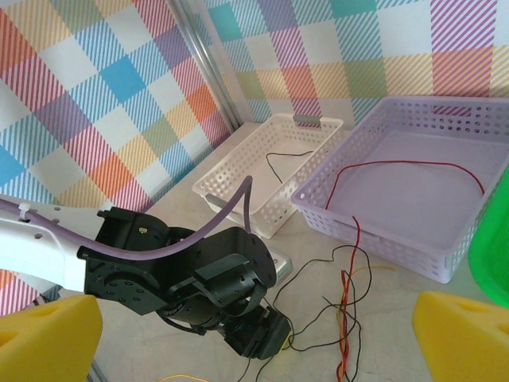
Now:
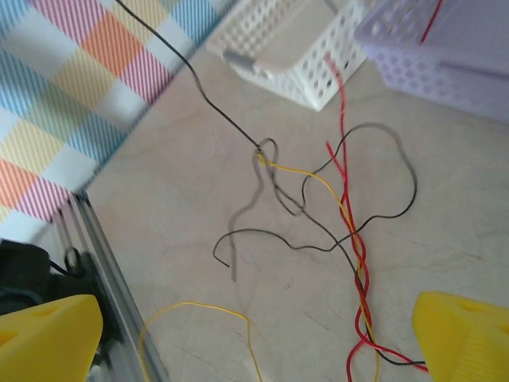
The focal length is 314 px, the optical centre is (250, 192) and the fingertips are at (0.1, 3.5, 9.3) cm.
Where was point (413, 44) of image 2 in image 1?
[322, 208]
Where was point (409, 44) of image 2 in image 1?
[320, 208]
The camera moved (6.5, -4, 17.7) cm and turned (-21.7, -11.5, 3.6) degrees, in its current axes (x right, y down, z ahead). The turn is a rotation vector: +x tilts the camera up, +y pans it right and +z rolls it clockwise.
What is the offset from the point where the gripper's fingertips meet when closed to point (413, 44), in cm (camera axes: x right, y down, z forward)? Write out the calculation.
In image 1: (322, 208)
Lens distortion: small, but the parallax is too slight for a reliable depth
Estimated depth ≈ 25.3 cm
Right of the camera ≈ 13.3 cm
Down from the camera ≈ -12.0 cm
From the fingertips = (right, down, depth) − fingertips = (13.3, -12.0, 25.3) − (0.1, 3.5, 9.3) = (13.2, -15.5, 16.0) cm
Is that point where the fingertips would close? no
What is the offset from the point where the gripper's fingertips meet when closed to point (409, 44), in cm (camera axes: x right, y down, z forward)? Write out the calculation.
In image 1: (320, 208)
Lens distortion: small, but the parallax is too slight for a reliable depth
Estimated depth ≈ 25.6 cm
Right of the camera ≈ 13.2 cm
Down from the camera ≈ -12.2 cm
From the fingertips = (right, down, depth) − fingertips = (13.2, -12.2, 25.6) − (0.1, 3.5, 9.3) = (13.1, -15.7, 16.3) cm
Is that point where the fingertips would close? no
